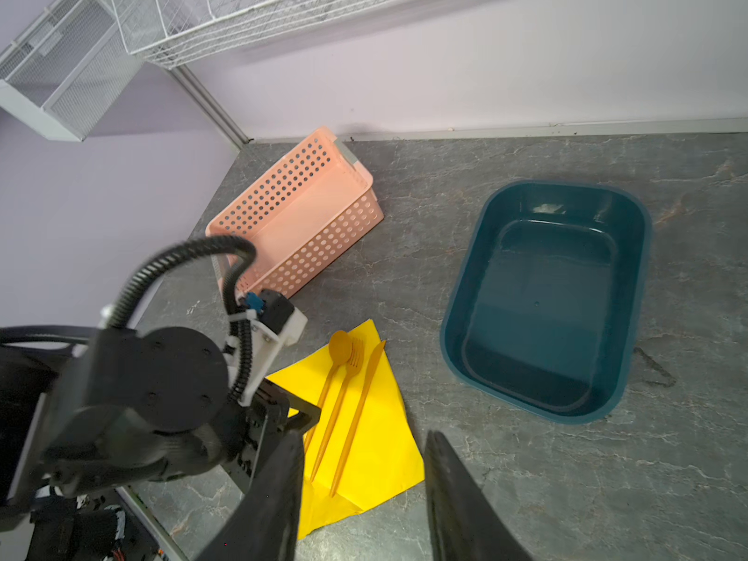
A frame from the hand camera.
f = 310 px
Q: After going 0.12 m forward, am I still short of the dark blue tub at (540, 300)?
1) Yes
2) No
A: 1
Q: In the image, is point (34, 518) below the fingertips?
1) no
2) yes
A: 2
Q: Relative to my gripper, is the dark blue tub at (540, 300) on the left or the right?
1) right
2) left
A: 1
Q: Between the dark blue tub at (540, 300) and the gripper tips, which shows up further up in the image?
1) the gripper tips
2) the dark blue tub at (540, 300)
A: 2
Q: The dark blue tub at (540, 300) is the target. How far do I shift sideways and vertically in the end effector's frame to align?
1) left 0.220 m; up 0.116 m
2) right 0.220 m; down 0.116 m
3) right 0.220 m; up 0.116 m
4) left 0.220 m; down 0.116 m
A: 2
